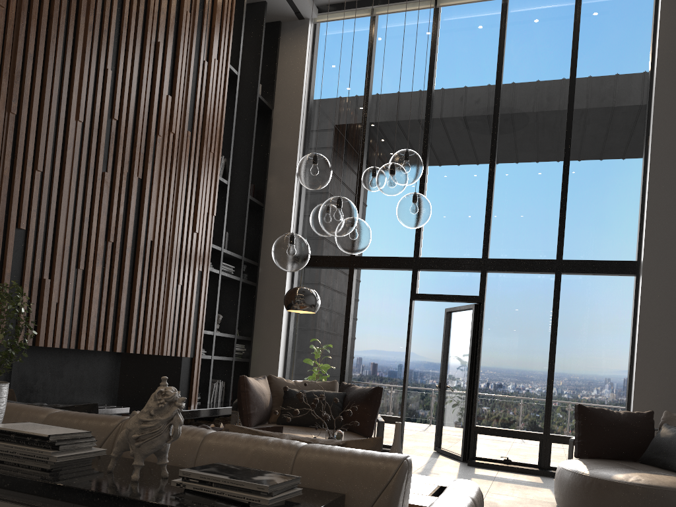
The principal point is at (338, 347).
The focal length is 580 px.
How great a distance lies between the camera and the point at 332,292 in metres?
7.84

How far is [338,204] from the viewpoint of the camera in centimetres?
336

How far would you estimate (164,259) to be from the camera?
225 inches

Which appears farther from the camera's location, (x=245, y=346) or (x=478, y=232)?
(x=245, y=346)

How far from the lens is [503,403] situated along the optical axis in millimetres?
7011

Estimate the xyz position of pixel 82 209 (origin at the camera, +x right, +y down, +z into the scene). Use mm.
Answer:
(-2085, -1125, 4711)

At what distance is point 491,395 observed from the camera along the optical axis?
7.06m

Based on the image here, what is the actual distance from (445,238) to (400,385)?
1.97 metres

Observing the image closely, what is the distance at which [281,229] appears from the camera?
7.86m

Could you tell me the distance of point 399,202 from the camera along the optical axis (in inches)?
152

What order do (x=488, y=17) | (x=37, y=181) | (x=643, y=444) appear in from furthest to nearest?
1. (x=488, y=17)
2. (x=643, y=444)
3. (x=37, y=181)

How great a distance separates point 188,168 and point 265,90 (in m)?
2.68

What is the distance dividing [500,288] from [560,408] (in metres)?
1.60

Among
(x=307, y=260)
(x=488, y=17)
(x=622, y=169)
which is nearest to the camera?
(x=307, y=260)

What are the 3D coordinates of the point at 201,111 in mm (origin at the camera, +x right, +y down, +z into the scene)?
(-1447, -2502, 6134)

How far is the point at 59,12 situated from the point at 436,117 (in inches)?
182

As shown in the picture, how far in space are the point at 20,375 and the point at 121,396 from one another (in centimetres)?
123

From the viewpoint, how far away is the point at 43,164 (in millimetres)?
4331

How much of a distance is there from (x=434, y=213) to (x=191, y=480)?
652cm

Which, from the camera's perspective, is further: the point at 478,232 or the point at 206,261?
the point at 478,232

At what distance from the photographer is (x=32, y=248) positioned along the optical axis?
4.26 metres

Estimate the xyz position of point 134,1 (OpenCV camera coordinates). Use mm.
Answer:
(-1784, -3031, 5062)

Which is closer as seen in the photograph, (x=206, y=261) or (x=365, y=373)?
(x=206, y=261)
